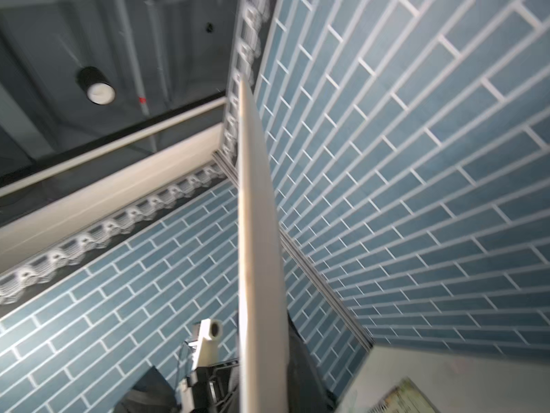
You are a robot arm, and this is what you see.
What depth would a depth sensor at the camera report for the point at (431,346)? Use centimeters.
65.7
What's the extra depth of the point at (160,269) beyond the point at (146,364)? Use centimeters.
10.3
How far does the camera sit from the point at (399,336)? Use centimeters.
75.1
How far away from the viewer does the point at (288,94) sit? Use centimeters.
58.6
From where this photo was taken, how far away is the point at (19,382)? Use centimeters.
54.2
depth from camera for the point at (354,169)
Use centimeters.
56.1
